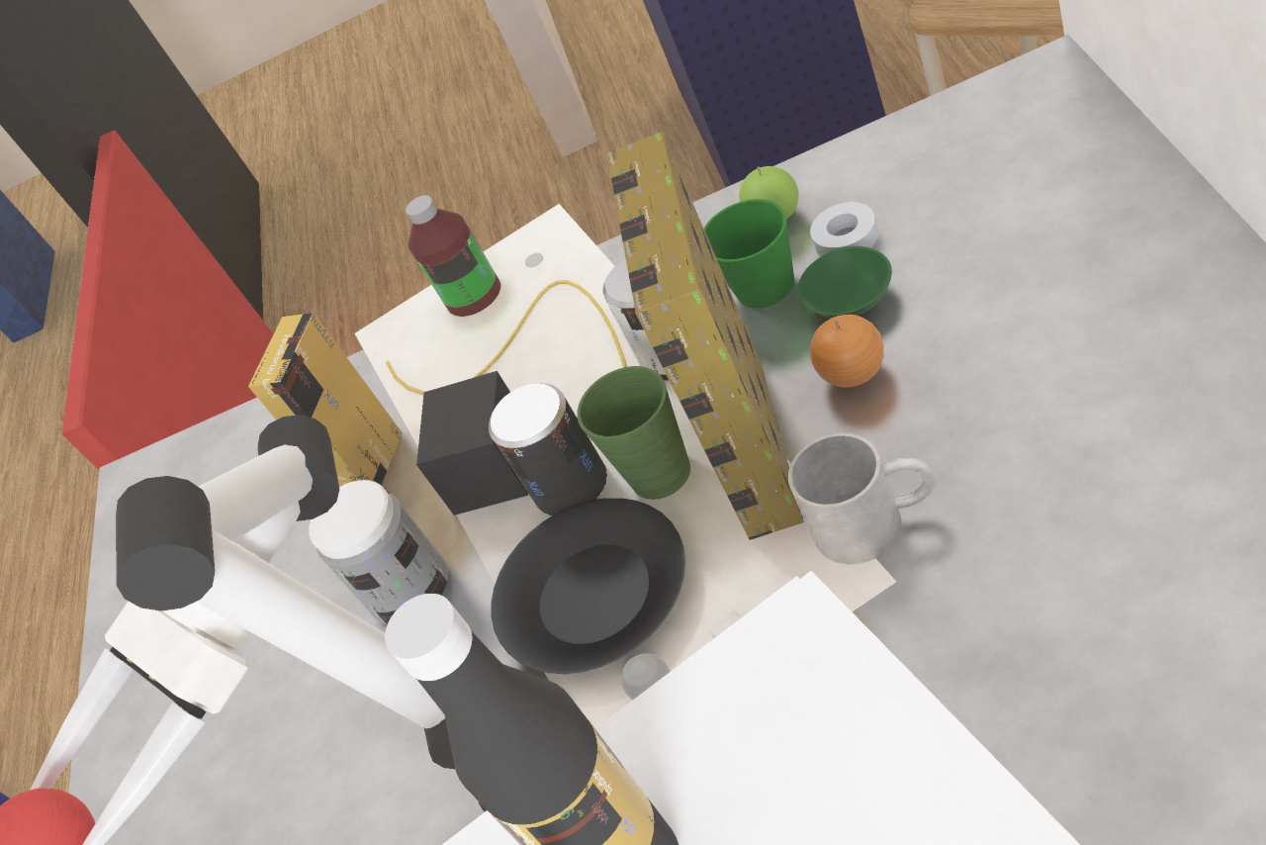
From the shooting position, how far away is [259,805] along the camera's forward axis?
117.0 centimetres

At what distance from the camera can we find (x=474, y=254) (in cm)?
146.9

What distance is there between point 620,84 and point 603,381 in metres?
2.176

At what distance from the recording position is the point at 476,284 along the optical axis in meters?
1.482

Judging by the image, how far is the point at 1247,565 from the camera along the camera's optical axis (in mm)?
991

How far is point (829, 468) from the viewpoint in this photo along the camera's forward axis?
1131mm

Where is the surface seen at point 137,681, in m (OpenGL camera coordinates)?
(-0.476, -0.249, -1.320)

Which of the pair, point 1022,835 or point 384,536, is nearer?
point 1022,835

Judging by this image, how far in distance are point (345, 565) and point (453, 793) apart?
0.214 meters

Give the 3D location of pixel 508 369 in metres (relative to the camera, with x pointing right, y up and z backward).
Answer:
(-0.129, 0.055, -1.424)

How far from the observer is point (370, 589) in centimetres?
119.9

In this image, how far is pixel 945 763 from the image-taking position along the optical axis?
67.5 cm

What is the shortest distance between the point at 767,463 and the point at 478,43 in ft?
9.108

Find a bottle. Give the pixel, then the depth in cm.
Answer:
[520,739], 57.4 cm

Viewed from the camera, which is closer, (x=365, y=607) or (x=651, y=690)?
(x=651, y=690)

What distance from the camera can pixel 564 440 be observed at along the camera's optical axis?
3.933 ft

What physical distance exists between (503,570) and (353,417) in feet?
0.801

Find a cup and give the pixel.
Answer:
(645, 447)
